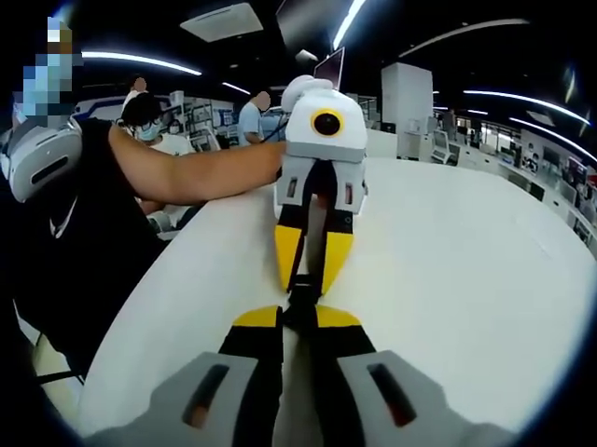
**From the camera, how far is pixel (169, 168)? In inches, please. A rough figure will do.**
11 in

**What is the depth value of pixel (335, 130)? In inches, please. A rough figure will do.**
6 in

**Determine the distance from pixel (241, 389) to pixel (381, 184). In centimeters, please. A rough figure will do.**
41 cm

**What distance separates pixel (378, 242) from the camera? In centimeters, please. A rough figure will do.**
21 cm

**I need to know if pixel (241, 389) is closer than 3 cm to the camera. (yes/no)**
no

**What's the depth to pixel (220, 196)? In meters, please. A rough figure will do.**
0.33 m

